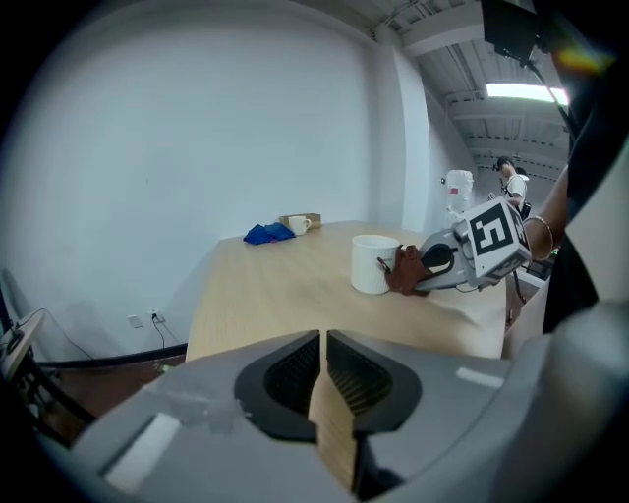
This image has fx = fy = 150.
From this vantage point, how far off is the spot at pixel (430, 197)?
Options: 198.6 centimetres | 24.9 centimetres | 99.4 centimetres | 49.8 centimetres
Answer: 198.6 centimetres
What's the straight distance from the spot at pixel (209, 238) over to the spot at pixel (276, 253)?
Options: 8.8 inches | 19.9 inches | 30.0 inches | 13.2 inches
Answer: 19.9 inches
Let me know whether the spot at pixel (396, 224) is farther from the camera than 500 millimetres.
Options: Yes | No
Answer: Yes
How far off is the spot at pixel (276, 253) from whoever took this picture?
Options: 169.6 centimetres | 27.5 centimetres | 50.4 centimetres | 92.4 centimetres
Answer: 50.4 centimetres
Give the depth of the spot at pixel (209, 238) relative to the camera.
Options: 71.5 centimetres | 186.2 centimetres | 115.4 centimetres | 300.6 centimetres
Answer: 71.5 centimetres
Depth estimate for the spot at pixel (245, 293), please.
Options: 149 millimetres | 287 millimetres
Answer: 287 millimetres
